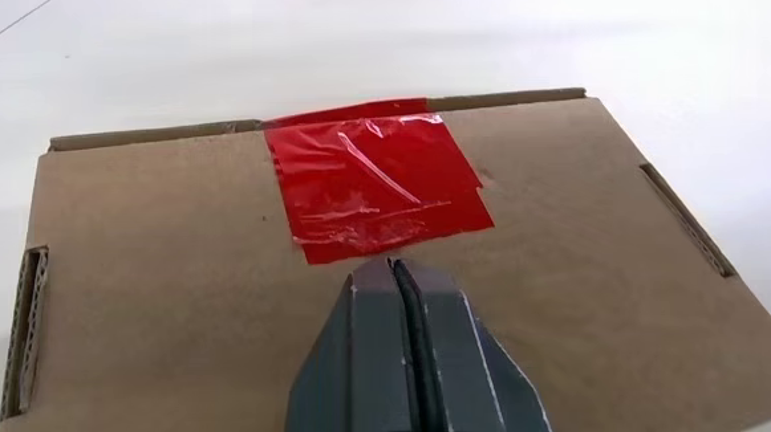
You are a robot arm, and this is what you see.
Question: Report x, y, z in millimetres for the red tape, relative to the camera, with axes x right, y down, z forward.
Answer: (3, -14, 123)

